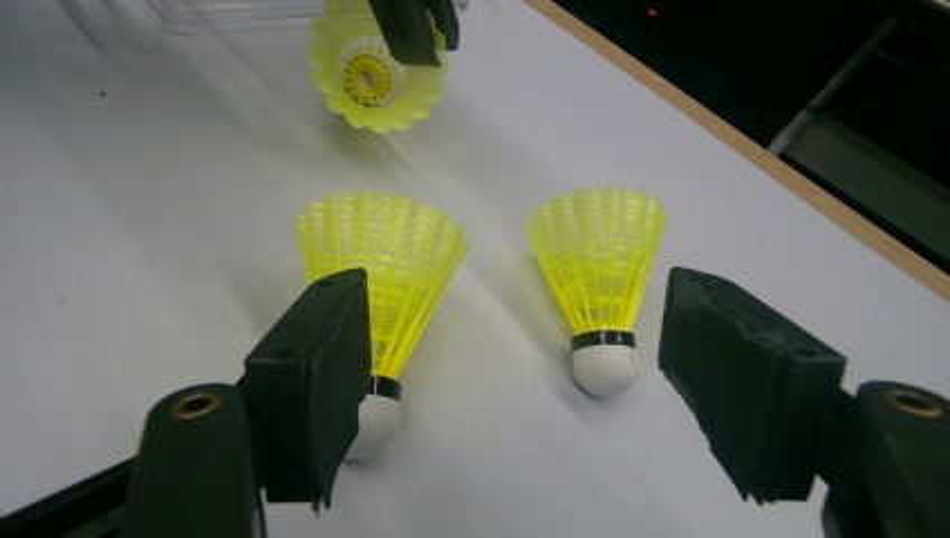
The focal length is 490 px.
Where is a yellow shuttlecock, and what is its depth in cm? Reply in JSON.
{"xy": [594, 229], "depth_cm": 20.4}
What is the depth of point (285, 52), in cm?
30.7
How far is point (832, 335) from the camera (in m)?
0.282
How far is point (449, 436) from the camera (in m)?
0.177
